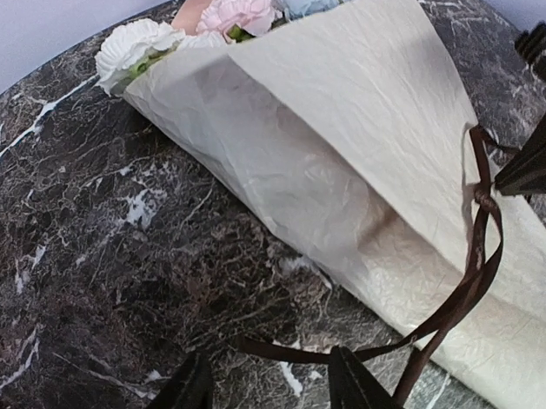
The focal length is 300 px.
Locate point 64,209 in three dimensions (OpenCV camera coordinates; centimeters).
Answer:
(-15.7, 0.4, 18.8)

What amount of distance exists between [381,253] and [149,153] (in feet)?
0.577

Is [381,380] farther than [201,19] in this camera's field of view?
No

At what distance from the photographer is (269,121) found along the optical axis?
0.167 meters

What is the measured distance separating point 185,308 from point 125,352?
51 mm

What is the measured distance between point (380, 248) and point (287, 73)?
0.109m

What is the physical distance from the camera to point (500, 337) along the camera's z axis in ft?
0.502

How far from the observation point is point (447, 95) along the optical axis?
0.612 feet

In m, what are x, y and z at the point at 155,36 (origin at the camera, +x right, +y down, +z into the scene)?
(-0.078, -0.112, 0.166)

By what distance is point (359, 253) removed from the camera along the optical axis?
0.161m

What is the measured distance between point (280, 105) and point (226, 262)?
0.335 feet

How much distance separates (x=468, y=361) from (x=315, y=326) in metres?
0.109

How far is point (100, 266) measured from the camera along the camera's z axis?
17.6 cm

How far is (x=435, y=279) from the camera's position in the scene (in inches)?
6.44

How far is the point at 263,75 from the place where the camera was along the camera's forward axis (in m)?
0.104

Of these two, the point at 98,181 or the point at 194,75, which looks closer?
the point at 194,75

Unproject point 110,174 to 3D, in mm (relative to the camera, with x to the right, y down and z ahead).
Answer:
(-122, -23, 201)

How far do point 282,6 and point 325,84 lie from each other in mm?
175

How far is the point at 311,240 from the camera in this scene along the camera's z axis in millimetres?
170

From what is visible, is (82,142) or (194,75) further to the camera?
(82,142)

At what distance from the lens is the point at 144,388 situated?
0.149 meters

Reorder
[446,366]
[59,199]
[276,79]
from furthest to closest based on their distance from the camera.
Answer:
1. [59,199]
2. [446,366]
3. [276,79]

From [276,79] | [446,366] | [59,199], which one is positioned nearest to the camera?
[276,79]
